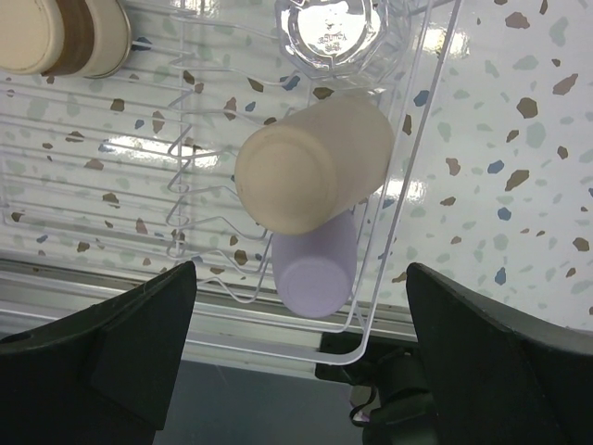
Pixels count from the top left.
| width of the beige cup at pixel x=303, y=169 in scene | 0.059 meters. |
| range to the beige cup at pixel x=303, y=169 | 0.186 meters. |
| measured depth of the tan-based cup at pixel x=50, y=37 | 0.221 meters. |
